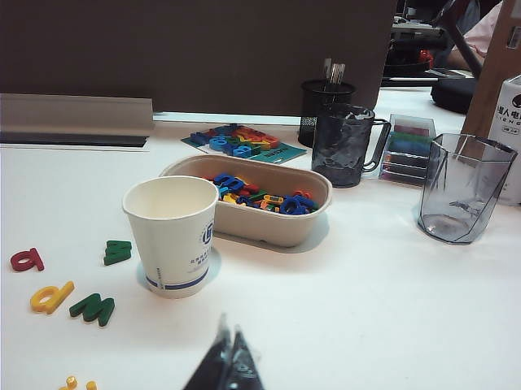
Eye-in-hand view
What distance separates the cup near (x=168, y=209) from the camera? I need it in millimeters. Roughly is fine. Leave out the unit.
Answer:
332
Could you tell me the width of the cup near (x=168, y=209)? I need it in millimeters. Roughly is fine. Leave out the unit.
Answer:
62
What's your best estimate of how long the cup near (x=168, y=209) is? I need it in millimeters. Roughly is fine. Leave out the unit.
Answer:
101
